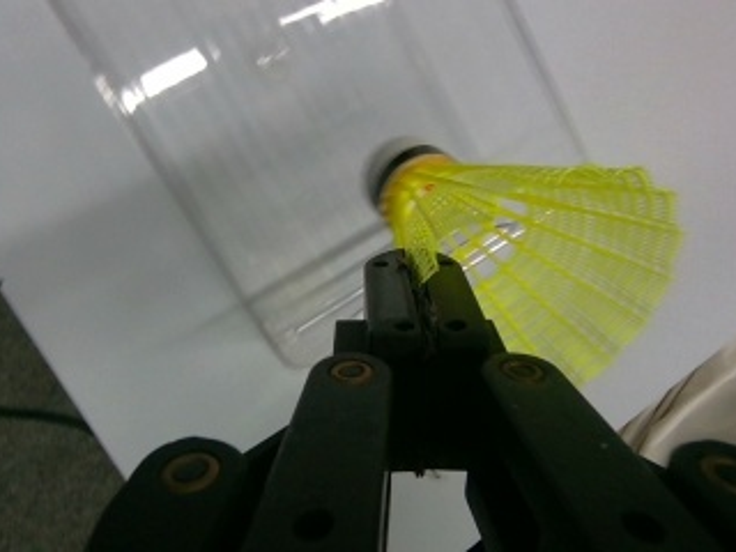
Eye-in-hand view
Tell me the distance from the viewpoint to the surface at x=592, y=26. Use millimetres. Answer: That's 304 millimetres.
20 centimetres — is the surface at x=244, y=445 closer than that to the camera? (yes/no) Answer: No
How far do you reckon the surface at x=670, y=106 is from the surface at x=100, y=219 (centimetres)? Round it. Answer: Looks like 34 centimetres.
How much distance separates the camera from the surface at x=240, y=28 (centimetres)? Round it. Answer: It's 25 centimetres away.
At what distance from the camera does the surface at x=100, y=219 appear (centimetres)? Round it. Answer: I'd estimate 23 centimetres.
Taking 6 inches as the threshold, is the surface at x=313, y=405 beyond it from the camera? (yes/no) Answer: No
